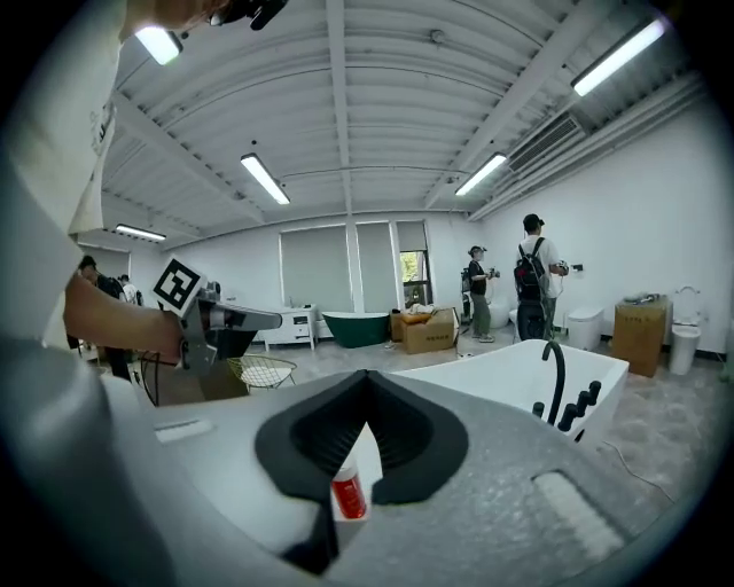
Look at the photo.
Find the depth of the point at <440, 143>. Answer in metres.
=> 1.77 m
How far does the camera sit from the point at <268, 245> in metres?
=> 3.52 m
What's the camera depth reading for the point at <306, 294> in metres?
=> 3.62 m
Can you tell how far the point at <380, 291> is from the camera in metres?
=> 3.71 m
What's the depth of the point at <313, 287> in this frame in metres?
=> 3.63 m
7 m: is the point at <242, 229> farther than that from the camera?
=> no
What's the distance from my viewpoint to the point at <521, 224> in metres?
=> 2.55 m
